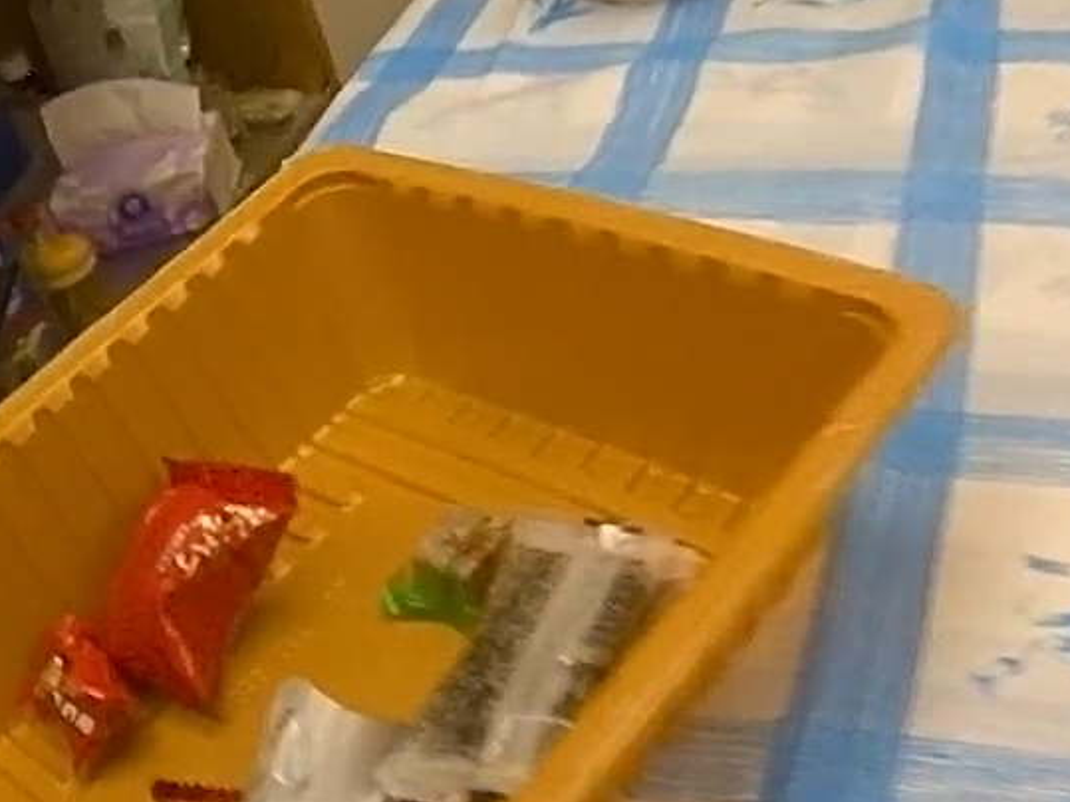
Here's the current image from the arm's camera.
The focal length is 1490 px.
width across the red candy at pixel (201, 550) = 1.4 inches
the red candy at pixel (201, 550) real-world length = 2.5 inches
